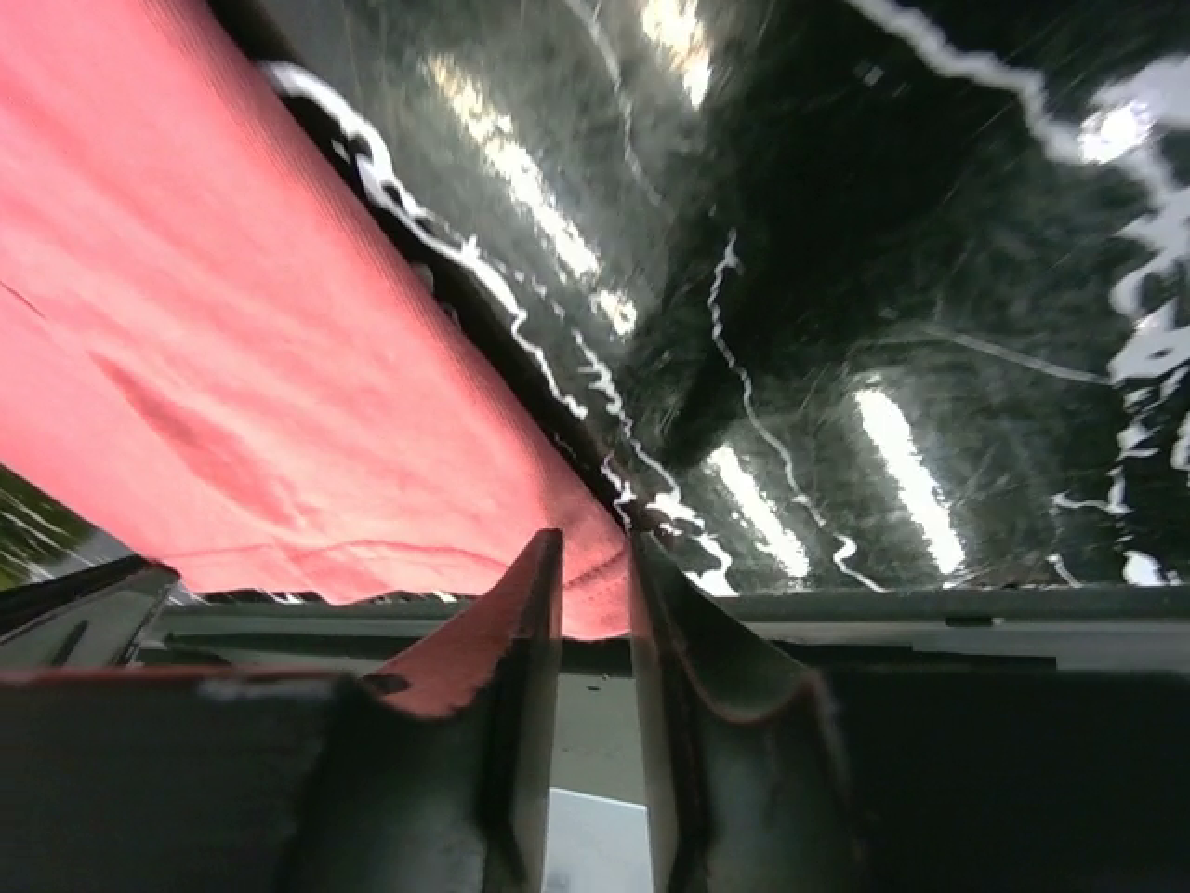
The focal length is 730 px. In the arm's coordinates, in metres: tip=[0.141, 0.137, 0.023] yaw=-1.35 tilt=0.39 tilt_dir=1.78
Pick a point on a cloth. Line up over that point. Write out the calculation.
Cloth: pixel (237, 382)
Spot straight below the gripper: (623, 488)
Offset right in the picture ≈ -0.100 m
Offset up in the picture ≈ 0.001 m
Picture right, in the arm's axes = (cos(yaw), sin(yaw)) = (cos(-1.35), sin(-1.35)) = (0.219, -0.976)
Picture up, in the arm's axes = (-sin(yaw), cos(yaw)) = (0.976, 0.219)
Move = offset right * picture right + offset up * picture up = -0.100 * (0.219, -0.976) + 0.001 * (0.976, 0.219) = (-0.021, 0.098) m
Target = tip + move = (0.141, 0.137) + (-0.021, 0.098) = (0.120, 0.235) m
Length of the move = sqrt((-0.021)^2 + 0.098^2) = 0.100 m
Already lined up (within 0.02 m)? 0.100 >= 0.02, so no
